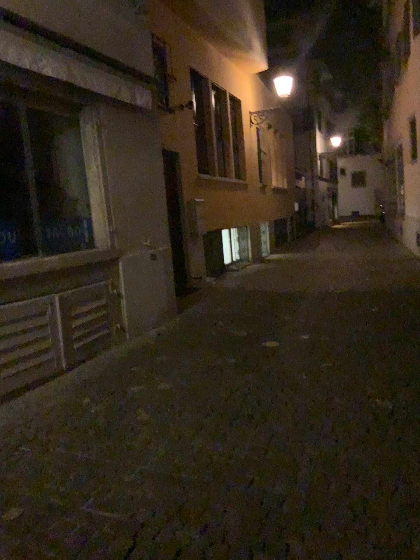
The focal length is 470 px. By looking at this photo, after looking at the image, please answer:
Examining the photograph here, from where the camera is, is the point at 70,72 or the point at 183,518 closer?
the point at 183,518

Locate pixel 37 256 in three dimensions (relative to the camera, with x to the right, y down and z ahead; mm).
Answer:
(-1630, -170, 4418)

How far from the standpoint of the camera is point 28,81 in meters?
4.14

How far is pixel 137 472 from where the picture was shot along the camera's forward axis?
272 cm

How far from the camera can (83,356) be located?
188 inches

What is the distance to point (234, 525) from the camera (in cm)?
224

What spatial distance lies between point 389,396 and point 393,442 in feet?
2.12

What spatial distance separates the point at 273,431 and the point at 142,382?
4.58 feet

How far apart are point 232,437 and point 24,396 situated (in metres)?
1.85

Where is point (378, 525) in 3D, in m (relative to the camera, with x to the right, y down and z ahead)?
(0.80, 1.19, 2.20)

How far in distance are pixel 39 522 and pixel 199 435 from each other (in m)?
1.13

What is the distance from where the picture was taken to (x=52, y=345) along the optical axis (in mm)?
4332

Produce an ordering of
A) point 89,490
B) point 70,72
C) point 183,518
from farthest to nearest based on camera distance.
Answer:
point 70,72 > point 89,490 > point 183,518

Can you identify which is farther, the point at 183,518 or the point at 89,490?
the point at 89,490

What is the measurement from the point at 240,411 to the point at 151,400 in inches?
29.3

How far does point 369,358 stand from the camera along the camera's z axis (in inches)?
169

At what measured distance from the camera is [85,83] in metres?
4.57

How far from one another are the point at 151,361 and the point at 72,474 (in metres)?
1.98

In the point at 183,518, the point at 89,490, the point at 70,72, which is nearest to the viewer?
the point at 183,518

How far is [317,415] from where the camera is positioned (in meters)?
3.34

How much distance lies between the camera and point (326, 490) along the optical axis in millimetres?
2490

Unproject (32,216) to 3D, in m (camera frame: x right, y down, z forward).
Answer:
(-1.68, -0.55, 4.45)
